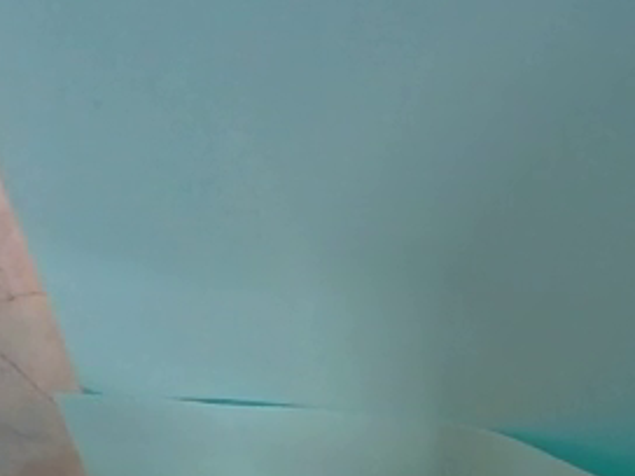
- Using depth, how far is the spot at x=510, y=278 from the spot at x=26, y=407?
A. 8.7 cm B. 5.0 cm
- A
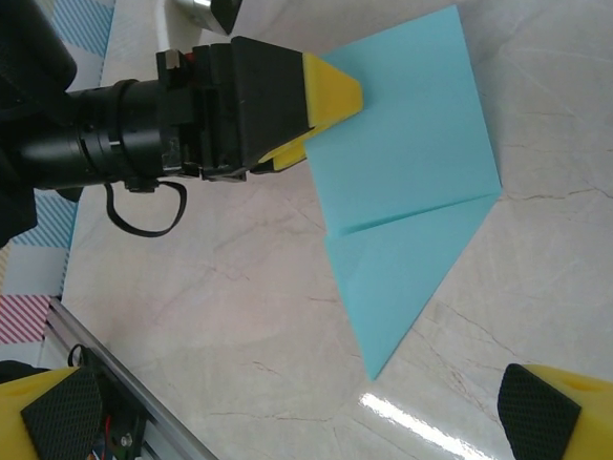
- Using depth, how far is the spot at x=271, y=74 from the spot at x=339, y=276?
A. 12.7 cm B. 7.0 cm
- A
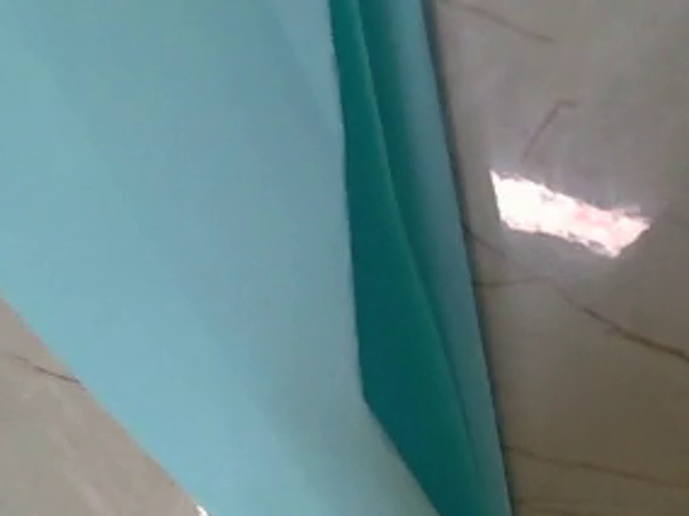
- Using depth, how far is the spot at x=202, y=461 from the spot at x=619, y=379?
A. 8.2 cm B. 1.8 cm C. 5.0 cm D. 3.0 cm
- C
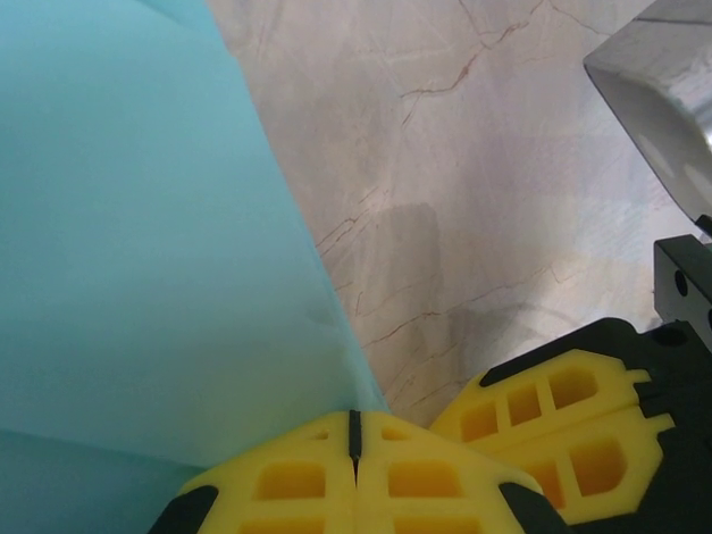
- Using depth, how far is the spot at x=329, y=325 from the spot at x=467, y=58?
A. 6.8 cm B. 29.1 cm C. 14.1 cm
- A
